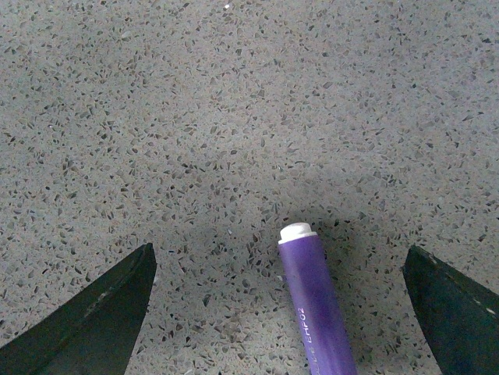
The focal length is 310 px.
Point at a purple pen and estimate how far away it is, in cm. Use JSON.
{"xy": [324, 337], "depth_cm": 10.4}
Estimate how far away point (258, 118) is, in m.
0.14
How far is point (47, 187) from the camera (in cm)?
13.7
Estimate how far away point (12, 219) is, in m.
0.13
